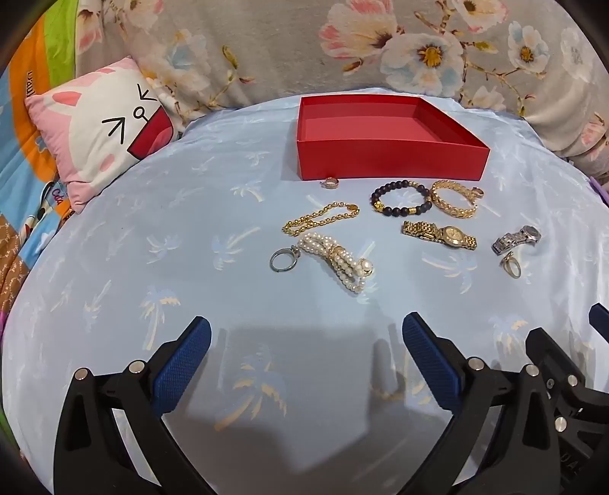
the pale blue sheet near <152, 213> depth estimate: 9.6 in
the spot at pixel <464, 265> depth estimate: 6.1 in
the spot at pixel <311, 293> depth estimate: 6.0 in
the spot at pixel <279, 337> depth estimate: 5.2 in
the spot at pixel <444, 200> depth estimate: 8.4 in
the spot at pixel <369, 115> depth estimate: 15.5 in
